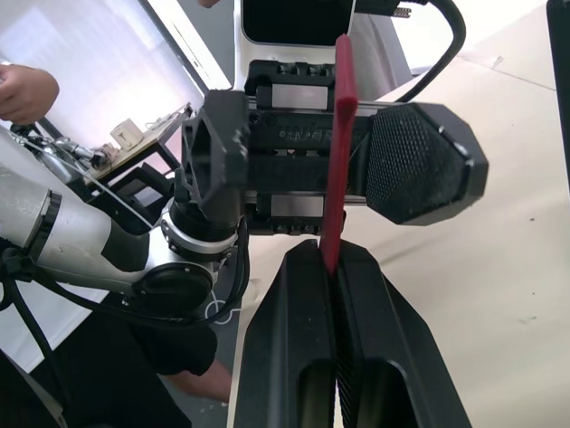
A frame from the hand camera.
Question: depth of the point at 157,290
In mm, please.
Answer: 299 mm

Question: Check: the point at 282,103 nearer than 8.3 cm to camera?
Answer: no

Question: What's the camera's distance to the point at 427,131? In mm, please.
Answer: 70 mm

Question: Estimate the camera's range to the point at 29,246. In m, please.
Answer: 0.248 m

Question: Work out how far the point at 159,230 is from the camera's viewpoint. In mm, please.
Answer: 303 mm

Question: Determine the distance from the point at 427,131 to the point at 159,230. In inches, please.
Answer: 10.6 in

